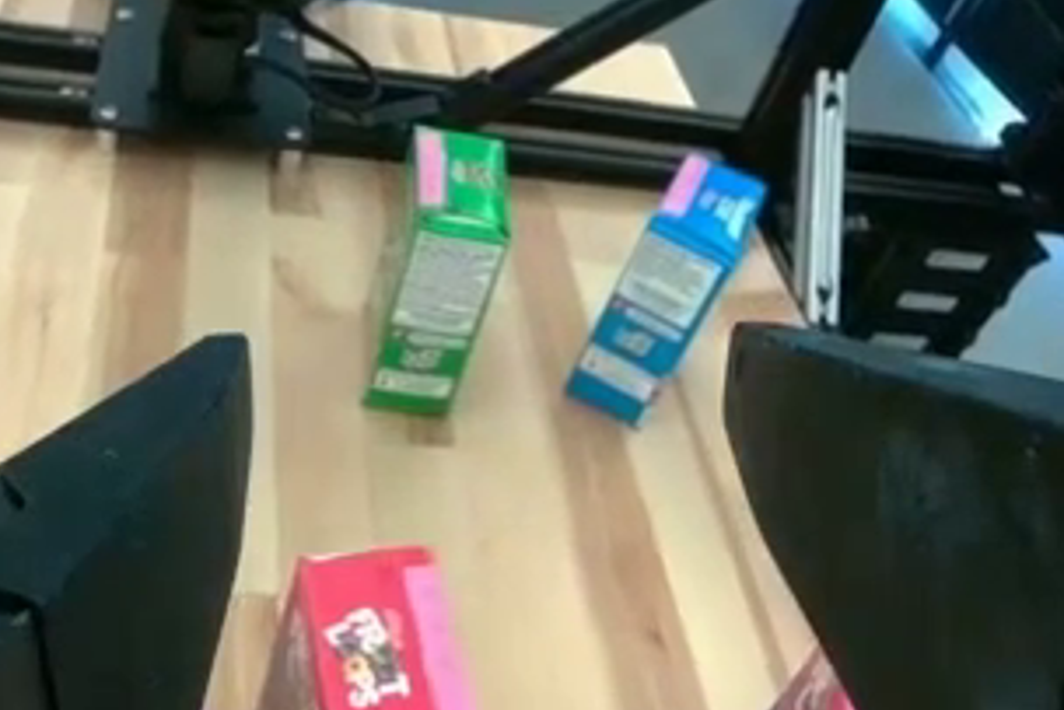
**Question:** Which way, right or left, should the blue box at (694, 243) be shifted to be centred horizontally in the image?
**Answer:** left

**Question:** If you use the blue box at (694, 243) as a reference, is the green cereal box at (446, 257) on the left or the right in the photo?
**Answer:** left

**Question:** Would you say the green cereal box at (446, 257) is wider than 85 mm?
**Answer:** no

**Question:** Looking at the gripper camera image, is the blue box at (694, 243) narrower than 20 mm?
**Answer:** no

